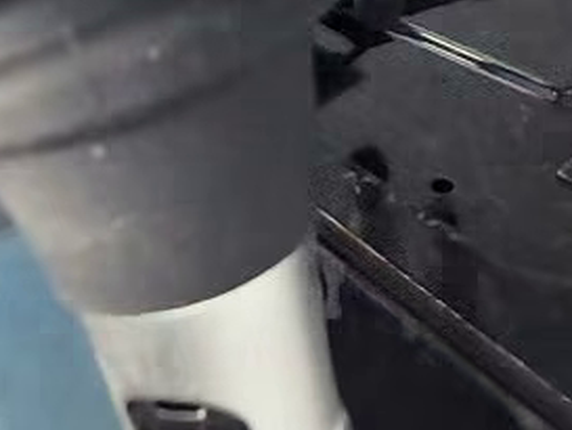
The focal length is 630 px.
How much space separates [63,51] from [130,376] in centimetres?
3.3

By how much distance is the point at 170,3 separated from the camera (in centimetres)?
5.0

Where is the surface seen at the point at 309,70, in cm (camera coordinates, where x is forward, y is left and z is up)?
(6.1, -0.2, 1.4)

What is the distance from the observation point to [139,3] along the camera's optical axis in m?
0.049

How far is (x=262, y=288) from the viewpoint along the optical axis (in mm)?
62

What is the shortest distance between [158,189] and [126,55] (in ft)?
0.045

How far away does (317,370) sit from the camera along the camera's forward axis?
0.068 m

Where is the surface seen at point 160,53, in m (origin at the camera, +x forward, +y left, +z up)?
(0.050, 0.010, 0.013)

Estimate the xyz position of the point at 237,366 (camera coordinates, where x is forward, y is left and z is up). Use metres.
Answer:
(0.063, 0.005, -0.015)

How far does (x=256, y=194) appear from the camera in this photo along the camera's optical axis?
2.40 inches

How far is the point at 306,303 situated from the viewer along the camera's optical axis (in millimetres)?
67

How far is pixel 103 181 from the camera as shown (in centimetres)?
5.6

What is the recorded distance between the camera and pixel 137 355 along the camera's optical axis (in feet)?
0.208

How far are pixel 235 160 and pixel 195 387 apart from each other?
0.075ft

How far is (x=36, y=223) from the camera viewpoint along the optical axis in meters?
0.059
